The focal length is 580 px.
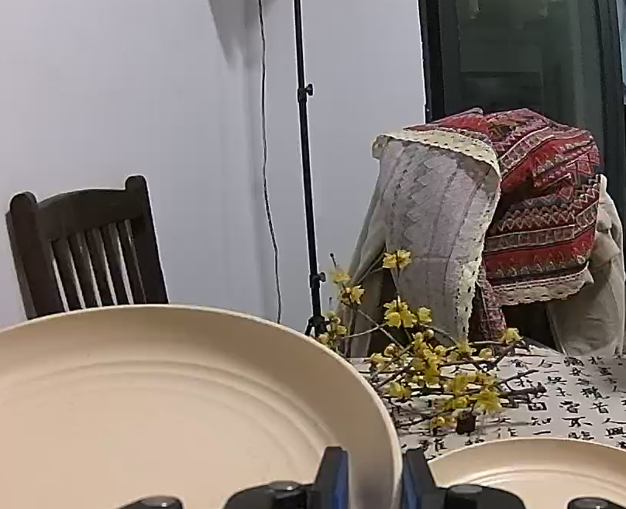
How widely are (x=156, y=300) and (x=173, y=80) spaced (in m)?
0.599

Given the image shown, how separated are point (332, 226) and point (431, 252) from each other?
0.913 m

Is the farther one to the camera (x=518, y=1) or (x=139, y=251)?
(x=518, y=1)

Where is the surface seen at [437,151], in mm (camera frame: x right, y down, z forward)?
(232, -198, 1066)

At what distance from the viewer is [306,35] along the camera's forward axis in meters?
1.852

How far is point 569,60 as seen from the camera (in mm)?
1841

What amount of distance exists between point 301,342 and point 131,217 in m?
1.050

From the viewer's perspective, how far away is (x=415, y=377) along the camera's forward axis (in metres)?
0.469

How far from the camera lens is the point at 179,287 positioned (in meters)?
1.440

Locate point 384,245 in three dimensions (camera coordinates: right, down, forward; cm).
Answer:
(14.7, -1.8, 118.3)

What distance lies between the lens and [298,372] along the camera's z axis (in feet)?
0.611

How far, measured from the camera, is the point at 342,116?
1.861 meters

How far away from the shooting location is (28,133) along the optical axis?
0.884 metres

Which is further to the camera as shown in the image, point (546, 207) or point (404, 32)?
point (404, 32)

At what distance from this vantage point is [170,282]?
1395 mm

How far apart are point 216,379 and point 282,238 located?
169.3 cm

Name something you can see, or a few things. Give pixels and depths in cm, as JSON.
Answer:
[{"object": "smaller cream plate", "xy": [565, 478], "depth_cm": 34.7}]

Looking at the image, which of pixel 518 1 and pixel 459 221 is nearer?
pixel 459 221
